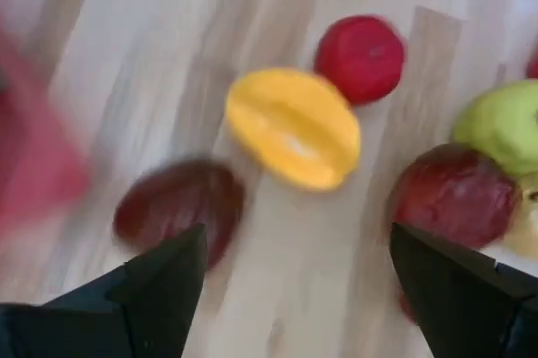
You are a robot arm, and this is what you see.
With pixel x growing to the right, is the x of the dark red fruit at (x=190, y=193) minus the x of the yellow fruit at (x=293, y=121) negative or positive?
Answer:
negative
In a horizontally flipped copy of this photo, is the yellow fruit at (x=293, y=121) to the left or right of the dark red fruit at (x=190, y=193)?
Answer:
left
